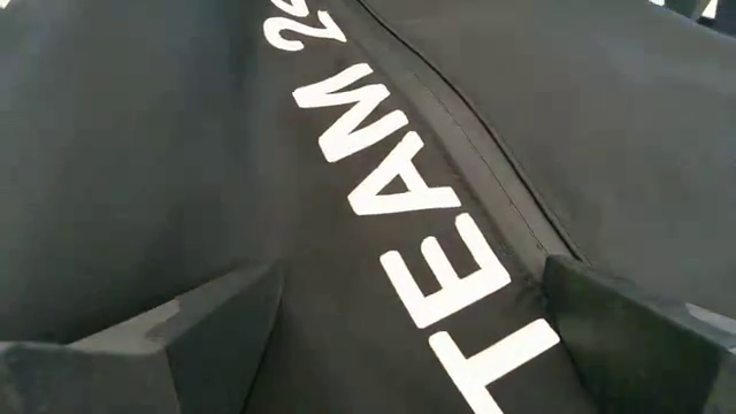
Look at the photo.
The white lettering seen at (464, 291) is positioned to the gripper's right.
